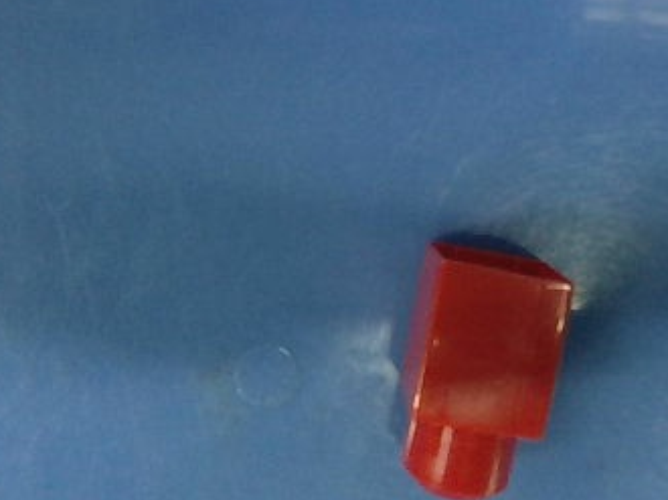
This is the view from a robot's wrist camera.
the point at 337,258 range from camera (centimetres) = 23.9
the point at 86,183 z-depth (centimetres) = 23.6
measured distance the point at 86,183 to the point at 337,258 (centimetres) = 6.6
